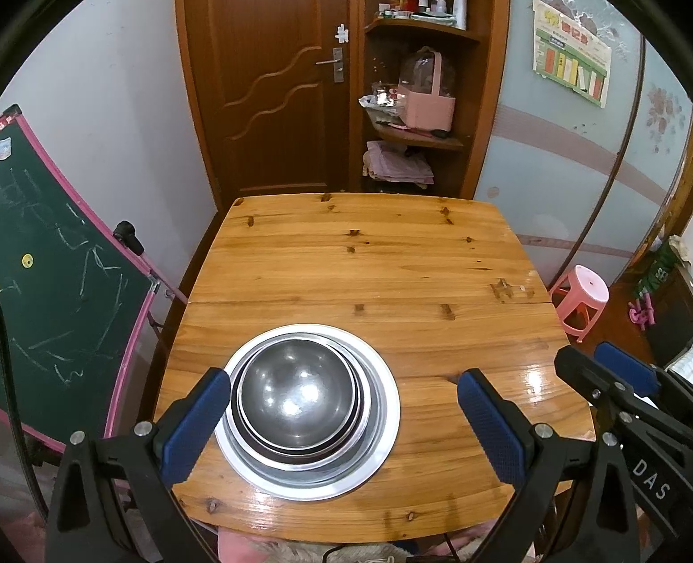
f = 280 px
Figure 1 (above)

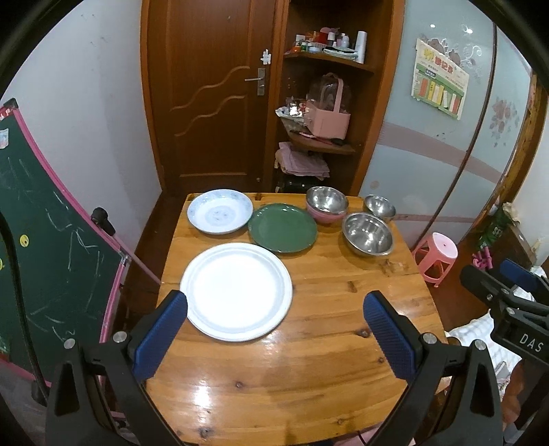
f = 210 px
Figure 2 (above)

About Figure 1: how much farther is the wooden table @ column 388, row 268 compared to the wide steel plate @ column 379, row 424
About 0.188 meters.
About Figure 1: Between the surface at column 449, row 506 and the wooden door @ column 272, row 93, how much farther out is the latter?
About 0.916 meters.
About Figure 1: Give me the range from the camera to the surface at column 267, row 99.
About 1.160 meters.
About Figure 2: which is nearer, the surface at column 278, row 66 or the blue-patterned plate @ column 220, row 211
The blue-patterned plate @ column 220, row 211.
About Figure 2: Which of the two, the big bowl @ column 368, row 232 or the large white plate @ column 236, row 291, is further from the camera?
The big bowl.
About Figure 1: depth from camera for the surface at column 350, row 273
About 0.463 meters.
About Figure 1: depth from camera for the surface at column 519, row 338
About 0.375 meters.
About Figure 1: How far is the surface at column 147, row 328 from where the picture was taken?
About 0.922 meters.
